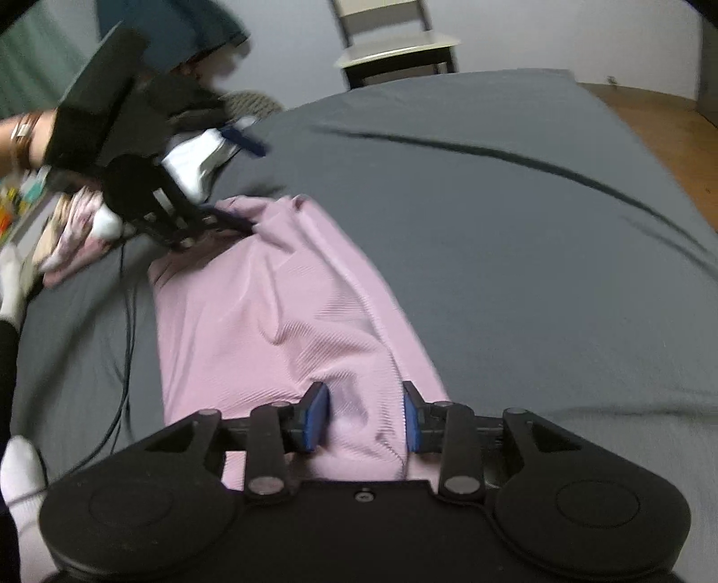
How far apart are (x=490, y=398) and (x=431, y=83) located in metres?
0.43

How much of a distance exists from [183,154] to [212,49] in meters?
1.21

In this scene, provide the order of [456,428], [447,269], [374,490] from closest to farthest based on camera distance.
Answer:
[374,490]
[456,428]
[447,269]

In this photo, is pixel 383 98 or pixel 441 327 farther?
pixel 383 98

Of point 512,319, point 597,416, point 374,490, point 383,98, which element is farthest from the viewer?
point 383,98

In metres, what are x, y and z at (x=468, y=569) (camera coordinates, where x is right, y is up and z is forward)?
(0.016, -0.039, 0.038)

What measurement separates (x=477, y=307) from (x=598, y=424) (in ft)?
0.30

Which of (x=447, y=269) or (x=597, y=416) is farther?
(x=447, y=269)

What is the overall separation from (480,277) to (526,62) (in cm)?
169.9

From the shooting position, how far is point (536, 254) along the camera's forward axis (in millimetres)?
187

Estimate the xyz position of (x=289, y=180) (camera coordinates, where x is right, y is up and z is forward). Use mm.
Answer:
(-77, 139, 320)

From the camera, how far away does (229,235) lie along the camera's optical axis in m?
0.26

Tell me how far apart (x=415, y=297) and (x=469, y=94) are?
1.026 feet

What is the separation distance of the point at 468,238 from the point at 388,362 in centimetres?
11.5

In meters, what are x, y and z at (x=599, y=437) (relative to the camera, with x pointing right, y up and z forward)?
(0.110, -0.058, 0.120)

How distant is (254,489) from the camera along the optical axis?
0.185 ft

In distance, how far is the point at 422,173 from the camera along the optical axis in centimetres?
26.3

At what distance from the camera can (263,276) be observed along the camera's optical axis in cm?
21.7

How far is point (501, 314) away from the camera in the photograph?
17.3 centimetres

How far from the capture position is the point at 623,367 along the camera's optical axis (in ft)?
0.43

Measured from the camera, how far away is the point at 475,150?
26.5 cm

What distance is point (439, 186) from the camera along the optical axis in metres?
0.25

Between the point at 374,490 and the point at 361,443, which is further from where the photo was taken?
the point at 361,443
